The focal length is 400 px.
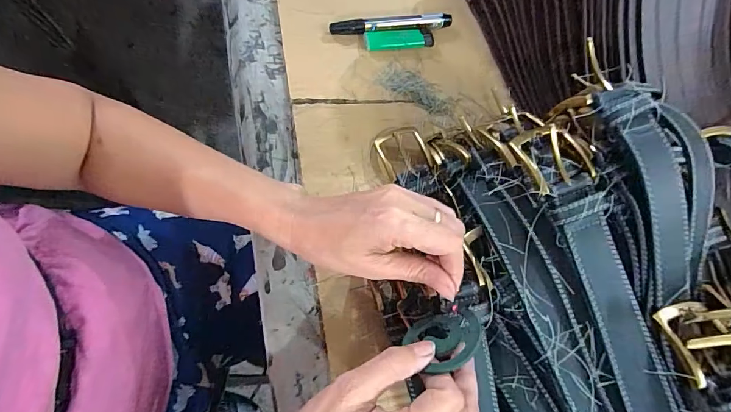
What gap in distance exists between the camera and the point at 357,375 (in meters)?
0.242

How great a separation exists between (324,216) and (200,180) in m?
0.105

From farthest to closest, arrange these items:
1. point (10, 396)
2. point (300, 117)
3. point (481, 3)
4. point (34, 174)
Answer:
point (481, 3), point (300, 117), point (34, 174), point (10, 396)

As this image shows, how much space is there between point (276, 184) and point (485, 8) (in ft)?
1.143

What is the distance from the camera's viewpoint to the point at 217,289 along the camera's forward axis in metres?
0.429

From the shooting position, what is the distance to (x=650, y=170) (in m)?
0.292

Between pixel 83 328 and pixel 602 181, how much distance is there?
0.408m

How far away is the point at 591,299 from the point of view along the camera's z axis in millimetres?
301

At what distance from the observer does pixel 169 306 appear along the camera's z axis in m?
0.403

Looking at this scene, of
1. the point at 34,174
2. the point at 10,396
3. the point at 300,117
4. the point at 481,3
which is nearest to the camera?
the point at 10,396

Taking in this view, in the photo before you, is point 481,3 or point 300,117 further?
point 481,3

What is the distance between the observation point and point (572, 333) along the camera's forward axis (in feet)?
1.001

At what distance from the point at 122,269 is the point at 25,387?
12.1 centimetres

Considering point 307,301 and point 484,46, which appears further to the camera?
point 484,46

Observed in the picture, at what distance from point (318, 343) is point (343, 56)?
0.300 meters

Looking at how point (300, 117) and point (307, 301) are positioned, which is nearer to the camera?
point (307, 301)

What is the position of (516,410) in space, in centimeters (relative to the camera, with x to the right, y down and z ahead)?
(12.1, 16.3, 32.2)

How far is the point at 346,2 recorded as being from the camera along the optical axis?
18.29 inches

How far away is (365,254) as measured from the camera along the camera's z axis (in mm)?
269

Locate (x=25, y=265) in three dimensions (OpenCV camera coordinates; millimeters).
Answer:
(-215, 37, 254)

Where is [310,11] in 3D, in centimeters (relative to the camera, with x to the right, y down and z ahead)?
(-6.3, -22.1, 45.8)

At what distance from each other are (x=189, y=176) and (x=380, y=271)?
0.163 m

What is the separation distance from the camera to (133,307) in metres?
0.347
